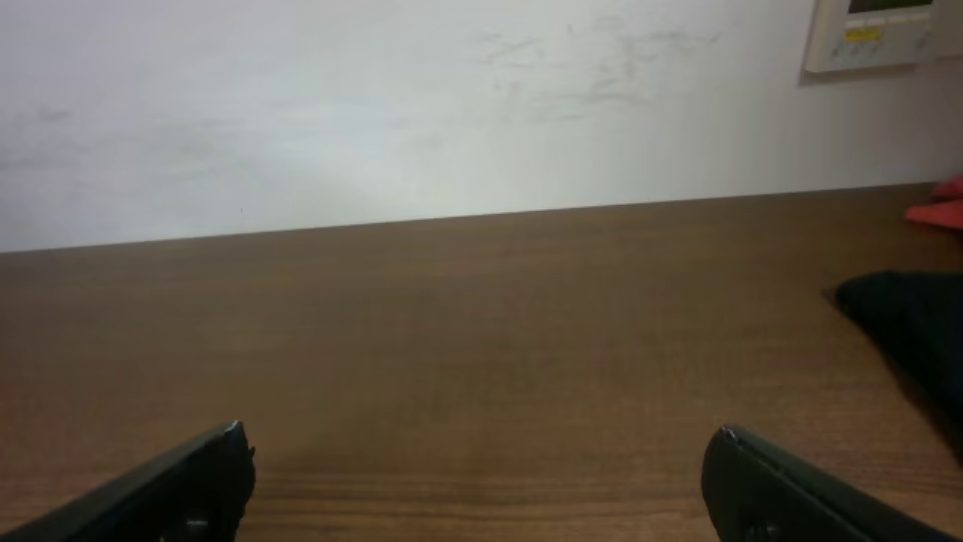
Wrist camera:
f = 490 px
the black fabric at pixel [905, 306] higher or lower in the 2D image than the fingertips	higher
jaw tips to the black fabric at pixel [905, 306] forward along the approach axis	23.6 centimetres
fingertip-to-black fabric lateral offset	right by 30.7 centimetres
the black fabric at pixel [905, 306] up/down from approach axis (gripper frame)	down by 9.8 centimetres
